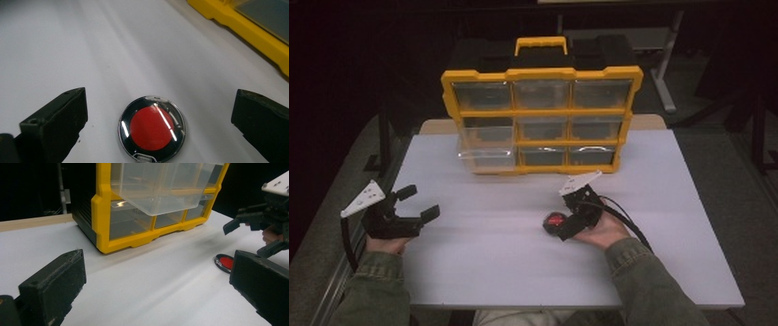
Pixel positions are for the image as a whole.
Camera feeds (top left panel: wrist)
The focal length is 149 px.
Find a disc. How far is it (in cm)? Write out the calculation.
Pixel: (152, 128)
Opposite edges: (118, 129), (185, 129)
Span in the image = 185 - 118 = 67 px
True span ≈ 6.1 cm
Depth = focal length × true span / span in the image = 149 × 6.1 / 67 = 13.6 cm
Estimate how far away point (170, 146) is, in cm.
12.8
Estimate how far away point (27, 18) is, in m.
0.249
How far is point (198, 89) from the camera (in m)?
0.162
